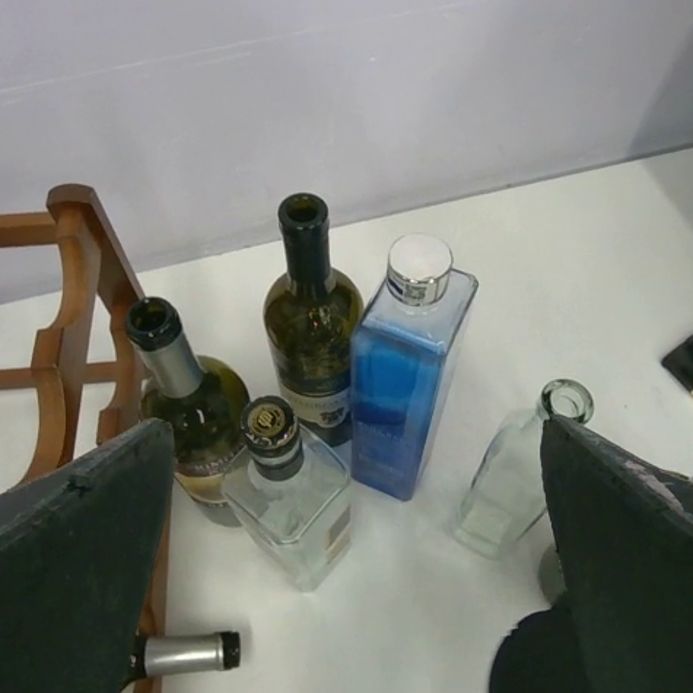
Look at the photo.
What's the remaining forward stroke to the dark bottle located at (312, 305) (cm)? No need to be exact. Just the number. 22
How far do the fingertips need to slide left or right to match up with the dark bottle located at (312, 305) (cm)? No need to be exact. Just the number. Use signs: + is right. -3
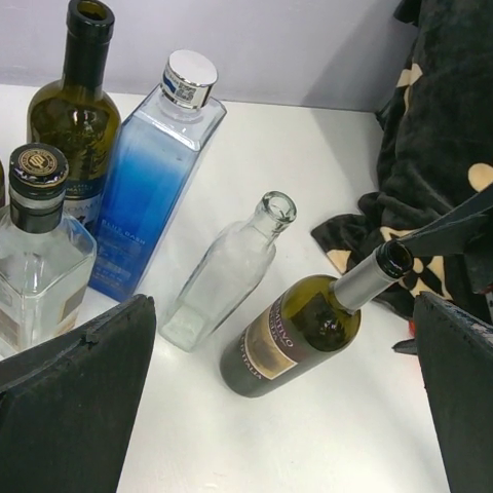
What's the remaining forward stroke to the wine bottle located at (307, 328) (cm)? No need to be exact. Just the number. 11
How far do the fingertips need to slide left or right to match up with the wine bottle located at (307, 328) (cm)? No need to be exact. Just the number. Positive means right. 2
